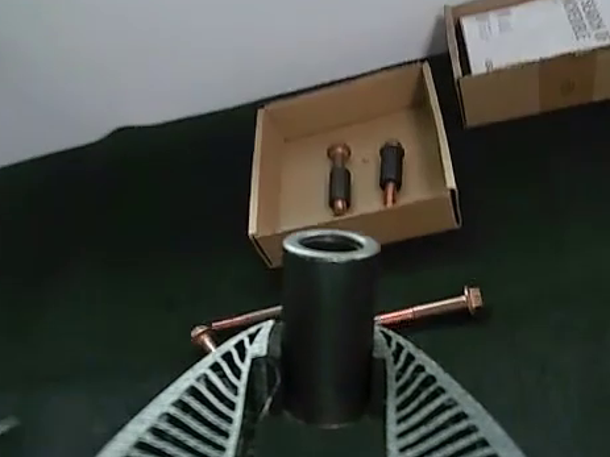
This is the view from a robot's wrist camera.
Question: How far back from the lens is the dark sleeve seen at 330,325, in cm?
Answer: Roughly 12.0cm

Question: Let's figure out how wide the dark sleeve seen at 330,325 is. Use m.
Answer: Roughly 0.019m

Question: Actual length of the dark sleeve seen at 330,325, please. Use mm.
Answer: Roughly 42mm

